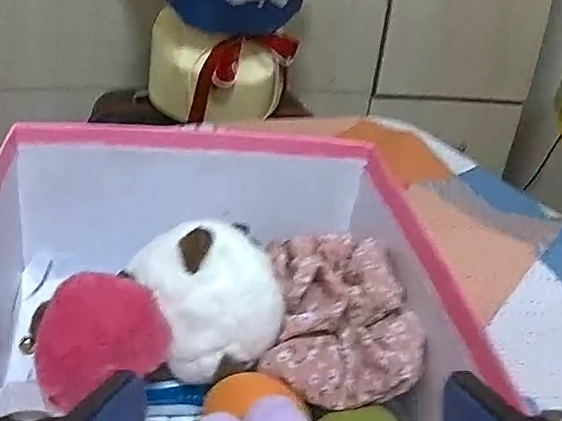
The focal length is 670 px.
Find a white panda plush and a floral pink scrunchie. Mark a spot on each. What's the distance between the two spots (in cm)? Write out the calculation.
White panda plush: pixel (213, 293), depth ≈ 28.5 cm
Floral pink scrunchie: pixel (351, 316), depth ≈ 31.3 cm
Offset across the image ≈ 6.4 cm
Depth offset = 31.3 − 28.5 = 2.8 cm
Straight-line distance = √(offset across the image² + depth offset²) = √(6.4² + 2.8²) = 7.0 cm
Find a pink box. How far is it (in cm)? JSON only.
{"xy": [191, 137], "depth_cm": 35.6}
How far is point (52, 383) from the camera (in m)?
0.24
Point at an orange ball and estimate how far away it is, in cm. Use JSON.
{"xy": [253, 392], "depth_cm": 28.3}
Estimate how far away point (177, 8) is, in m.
0.80
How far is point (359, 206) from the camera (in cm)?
38.7
